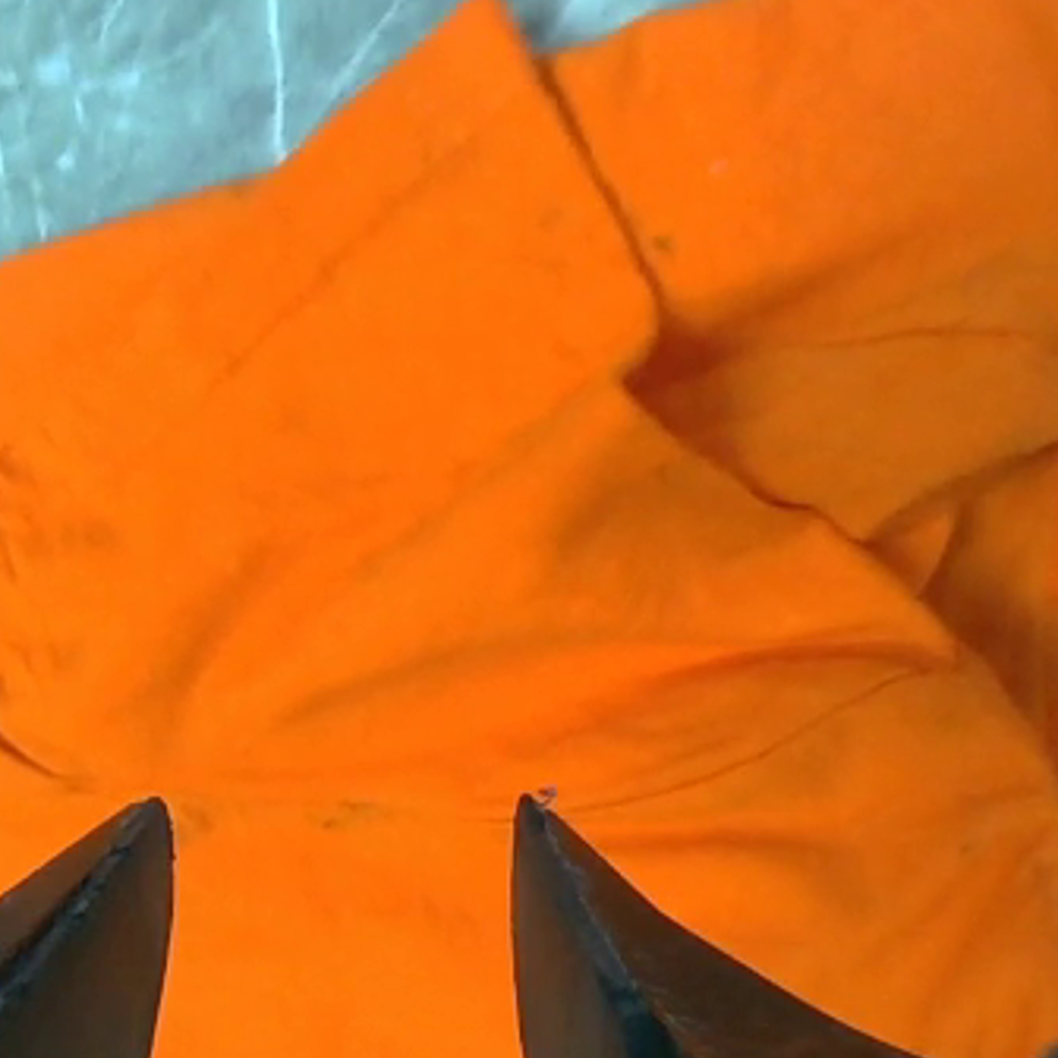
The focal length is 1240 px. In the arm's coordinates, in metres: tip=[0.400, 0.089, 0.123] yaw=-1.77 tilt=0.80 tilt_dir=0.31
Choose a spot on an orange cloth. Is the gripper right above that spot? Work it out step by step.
Orange cloth: at (688, 423)
Spot straight below the gripper: (575, 699)
Gap right in the picture ~ 0.020 m
Gap up in the picture ~ 0.050 m
Picture right, in the arm's axes = (cos(yaw), sin(yaw)) = (cos(-1.77), sin(-1.77)) = (-0.198, -0.980)
Picture up, in the arm's axes = (-sin(yaw), cos(yaw)) = (0.980, -0.198)
Move = gap right * picture right + gap up * picture up = 0.020 * (-0.198, -0.980) + 0.050 * (0.980, -0.198) = (0.045, -0.029) m
New position = tip + move = (0.400, 0.089) + (0.045, -0.029) = (0.445, 0.060) m
Distance to move = sqrt(0.045**2 + (-0.029)**2) = 0.054 m
Lined up (within 0.02 m)? 0.054 >= 0.02, so no
